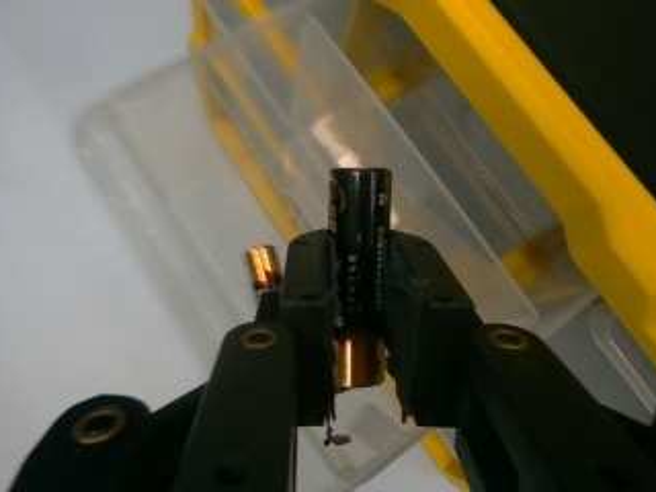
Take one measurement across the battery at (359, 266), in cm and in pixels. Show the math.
Real span ≈ 4.6 cm
Opposite edges: (359, 169), (359, 386)
Apparent span = 386 − 169 = 217 px
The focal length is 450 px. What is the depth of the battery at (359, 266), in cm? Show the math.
Distance from the camera = focal length × real span / apparent span = 450 × 4.6 / 217 = 9.5 cm
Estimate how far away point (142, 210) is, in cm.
41.0
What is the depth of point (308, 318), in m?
0.077
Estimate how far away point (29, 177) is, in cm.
40.5
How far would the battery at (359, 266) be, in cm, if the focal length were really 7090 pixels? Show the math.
Distance from the camera = focal length × real span / apparent span = 7090 × 4.6 / 217 = 150.3 cm
